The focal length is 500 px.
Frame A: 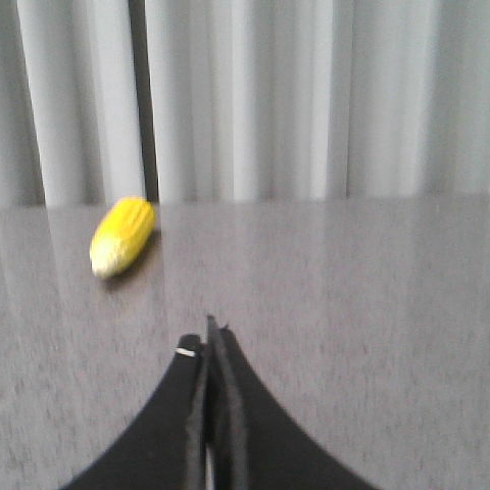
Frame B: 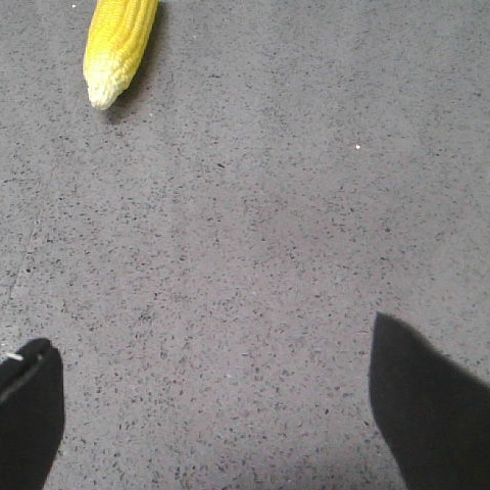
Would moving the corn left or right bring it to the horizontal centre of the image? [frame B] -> right
